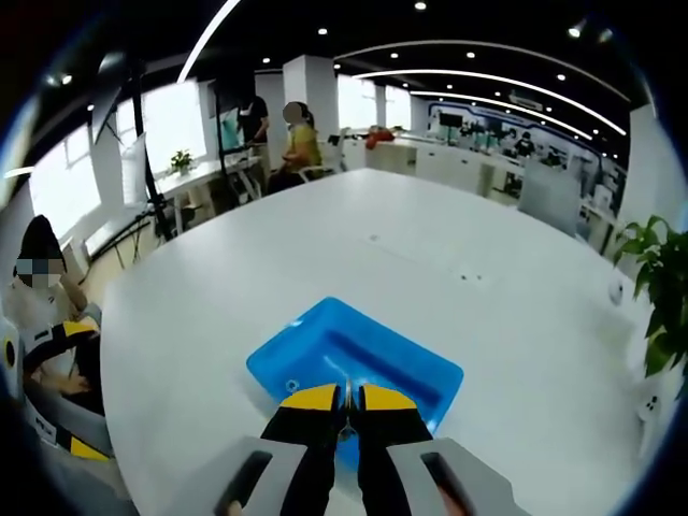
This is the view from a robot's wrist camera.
### depth from camera for the spot at (x=242, y=110)
Tell me briefly.
1.73 meters from the camera.

### Distance of the spot at (x=259, y=286) from the lens? Tell me briefly.
It's roughly 0.36 meters from the lens.

### Could you tell me how far apart the spot at (x=356, y=153) and the spot at (x=242, y=110) really are? Tell me briefly.
About 1.58 meters apart.

### Checking: how far is the spot at (x=166, y=220) from the spot at (x=273, y=97)? Tell me briefly.
roughly 4.26 meters

